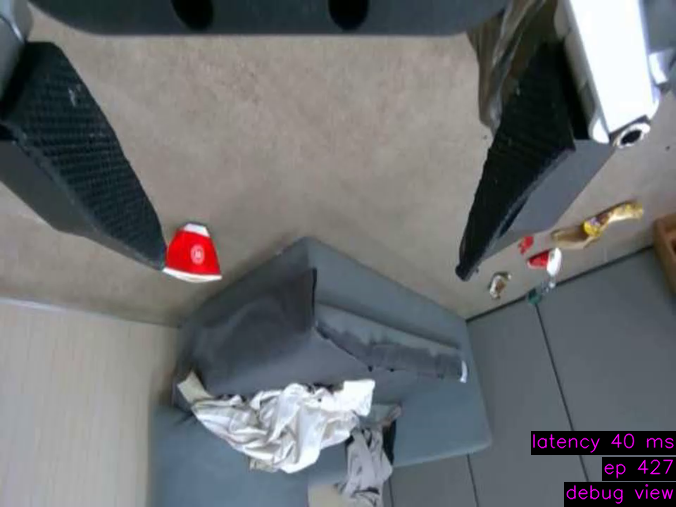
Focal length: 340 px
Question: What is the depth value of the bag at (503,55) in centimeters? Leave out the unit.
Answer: 33

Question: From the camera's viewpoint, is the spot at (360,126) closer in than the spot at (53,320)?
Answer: yes

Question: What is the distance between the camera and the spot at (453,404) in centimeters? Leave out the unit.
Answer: 180

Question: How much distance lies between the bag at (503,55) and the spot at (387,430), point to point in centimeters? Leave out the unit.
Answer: 186

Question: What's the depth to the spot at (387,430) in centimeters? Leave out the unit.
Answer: 194

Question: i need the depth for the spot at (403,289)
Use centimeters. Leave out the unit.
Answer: 145

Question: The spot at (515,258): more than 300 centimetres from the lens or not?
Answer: no

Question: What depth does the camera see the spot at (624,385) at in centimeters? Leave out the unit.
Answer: 152

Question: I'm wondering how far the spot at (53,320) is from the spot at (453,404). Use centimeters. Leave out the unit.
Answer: 175

